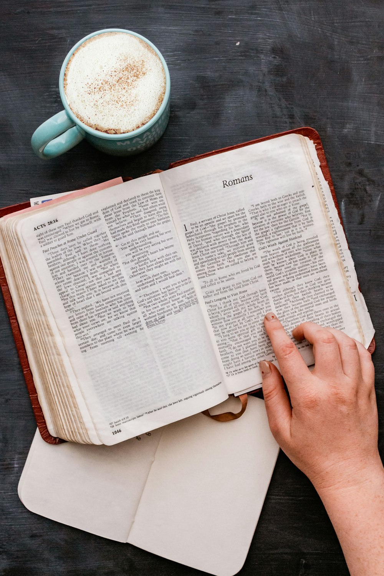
> What's the actual width across the book page at 123,308, in centimeters?
13.3cm
> open gripper how much for the latte in mug at 115,82, in centimeters?
8.1cm
> What size is the book page at 123,308 along its longest edge, in centimeters?
21.9cm
> Roughly how far is the book page at 123,308 from the teal ceramic mug at 103,141 in the actual scene, in centimeters?
14.8cm
> What distance separates the book page at 123,308 from the camera, in centimeters?
46.9cm
> What would you say the width of the teal ceramic mug at 103,141 is, in centimeters?
9.2cm
> How far is the teal ceramic mug at 103,141 from me, looking through this camera, in centimeters?
41.7cm
> Please report the distance between the lens and the latte in mug at 115,82. Report lengths in centimeters.
40.4cm
